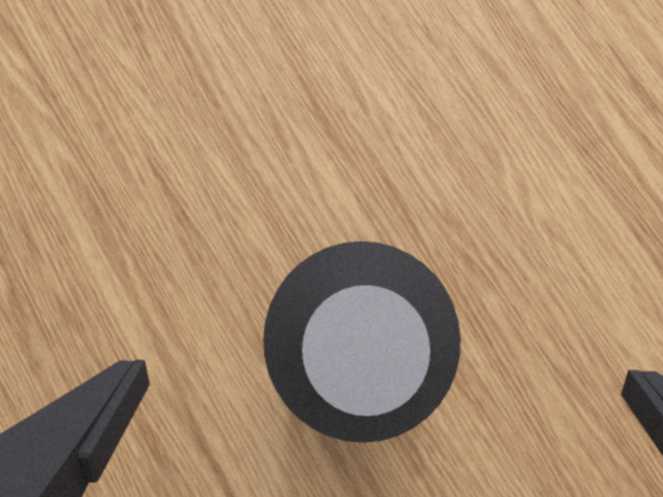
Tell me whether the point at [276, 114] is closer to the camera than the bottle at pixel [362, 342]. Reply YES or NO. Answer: NO
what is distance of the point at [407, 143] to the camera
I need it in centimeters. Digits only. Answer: 26.6
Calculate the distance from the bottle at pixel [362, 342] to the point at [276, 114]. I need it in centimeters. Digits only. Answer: 18.2
